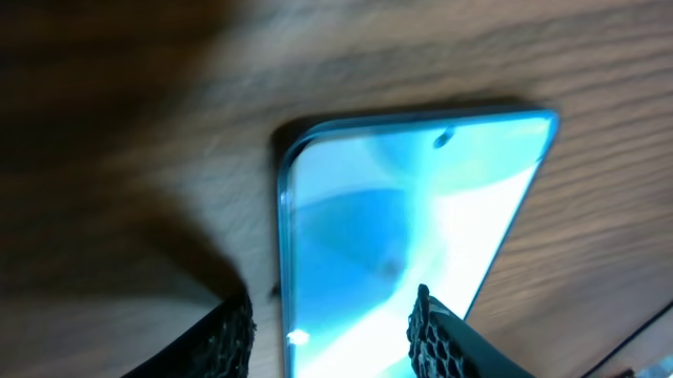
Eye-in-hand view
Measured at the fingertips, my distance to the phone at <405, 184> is 0.04 metres.
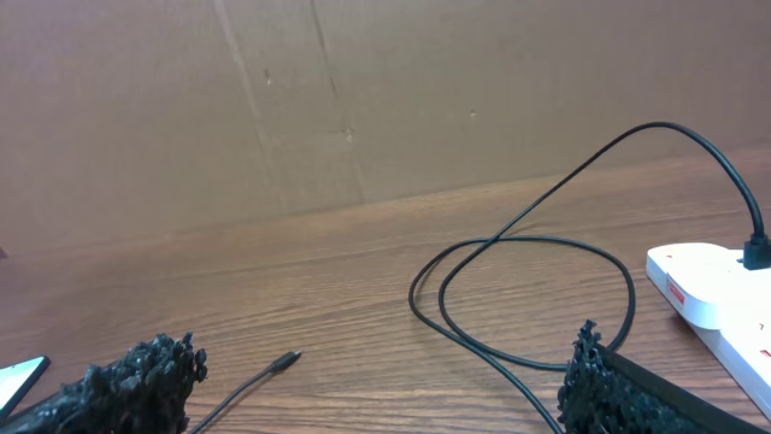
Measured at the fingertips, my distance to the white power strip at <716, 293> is 0.27 metres.
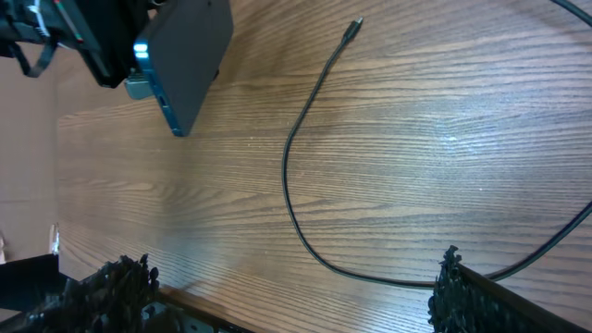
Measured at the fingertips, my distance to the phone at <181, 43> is 0.18 metres.
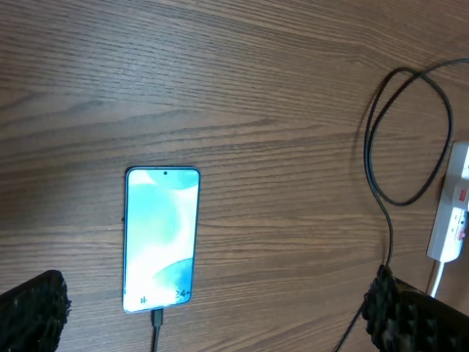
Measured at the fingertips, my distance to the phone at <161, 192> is 0.23 metres.
